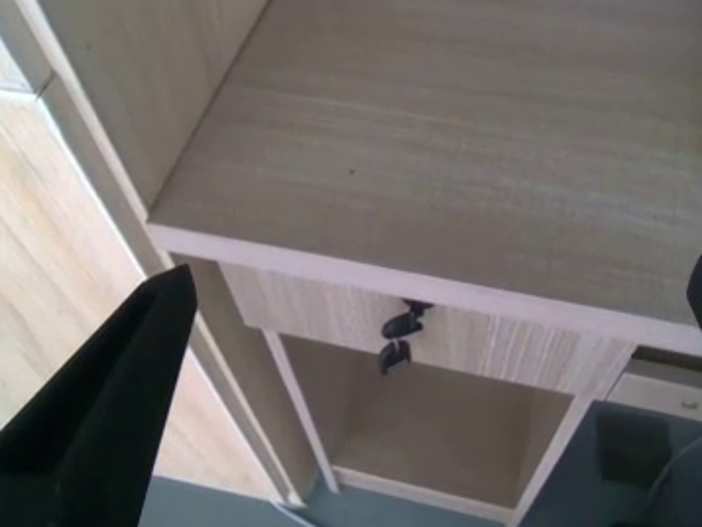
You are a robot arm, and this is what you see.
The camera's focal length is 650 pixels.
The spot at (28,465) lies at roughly 0.082 m from the camera.
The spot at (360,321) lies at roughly 0.448 m from the camera.
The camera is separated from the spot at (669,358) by 0.422 m.
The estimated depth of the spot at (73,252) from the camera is 0.424 m.
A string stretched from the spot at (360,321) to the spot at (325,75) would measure 0.176 m.
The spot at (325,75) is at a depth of 0.466 m.
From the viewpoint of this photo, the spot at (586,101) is 0.439 m away.
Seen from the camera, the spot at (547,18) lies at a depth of 0.495 m.
